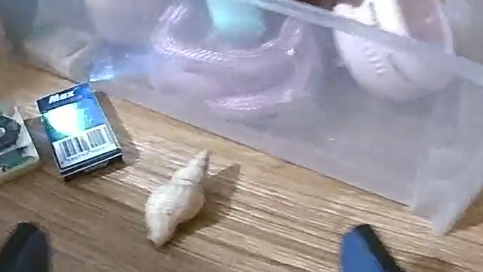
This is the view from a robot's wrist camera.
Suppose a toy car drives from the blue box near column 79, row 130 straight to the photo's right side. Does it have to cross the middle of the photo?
Yes.

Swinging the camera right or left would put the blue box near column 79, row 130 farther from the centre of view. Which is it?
Right.

